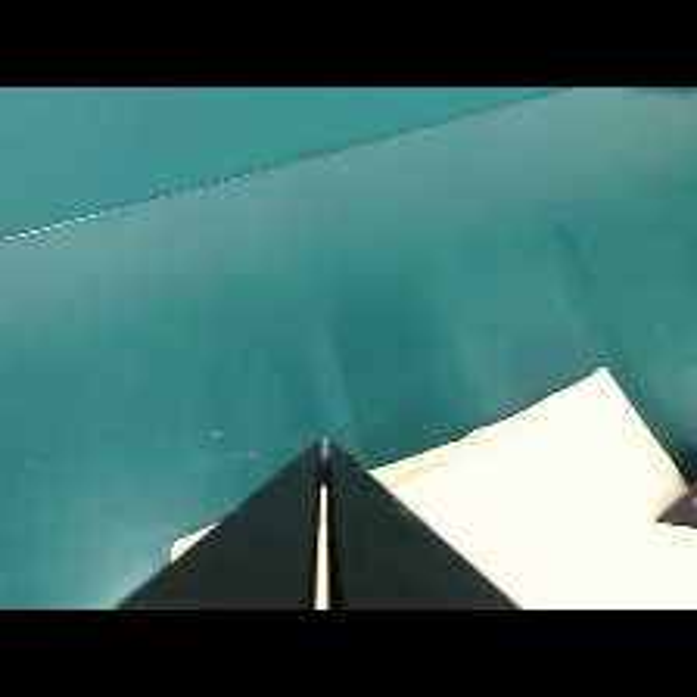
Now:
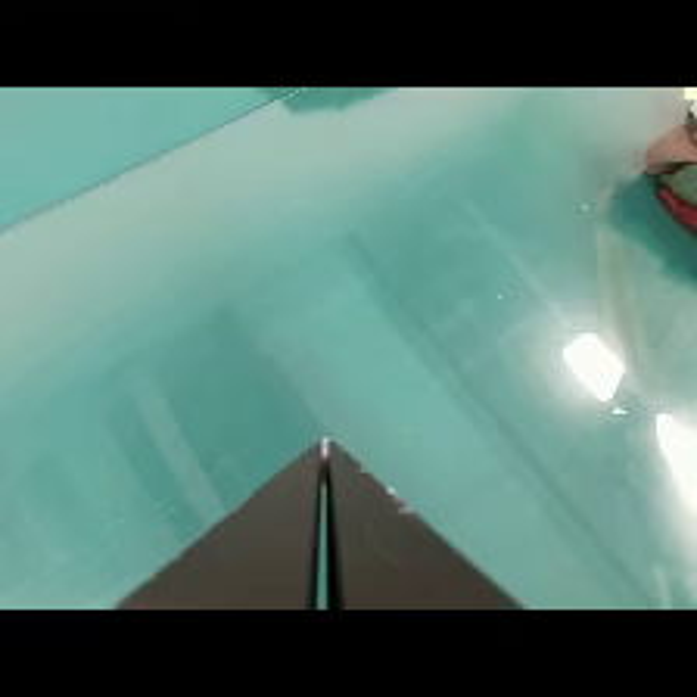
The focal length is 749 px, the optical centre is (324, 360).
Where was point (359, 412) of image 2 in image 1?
[680, 416]
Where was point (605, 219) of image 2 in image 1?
out of view
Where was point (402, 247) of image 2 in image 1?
out of view
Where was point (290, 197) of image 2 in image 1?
[636, 179]
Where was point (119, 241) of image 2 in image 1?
[453, 190]
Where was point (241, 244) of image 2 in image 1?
[576, 217]
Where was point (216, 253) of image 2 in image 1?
[549, 221]
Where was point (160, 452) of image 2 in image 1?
[466, 405]
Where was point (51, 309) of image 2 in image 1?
[380, 243]
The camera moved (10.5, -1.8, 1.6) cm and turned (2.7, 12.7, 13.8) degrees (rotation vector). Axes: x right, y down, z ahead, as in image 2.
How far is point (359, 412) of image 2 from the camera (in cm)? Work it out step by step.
Same point in image 1: (680, 416)
Lens distortion: small
With the camera's turn undone = (680, 416) rotated by (-2.7, -12.7, -13.8) degrees = (502, 385)
Parallax in x = 502 - 359 = 143 px
Pixels from centre = 502 - 324 = 178 px
Depth = (focal length × move right - pixels from centre × move ahead) / parallax = (749 × 10.5 - 178 × 1.6) / 143 = (7864.5 - 284.8) / 143 = 7579.7 / 143 = 53.0 cm
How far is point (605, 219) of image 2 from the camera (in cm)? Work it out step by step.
Same point in image 1: out of view, so can't triangulate
Depth ≈ 62.4 cm
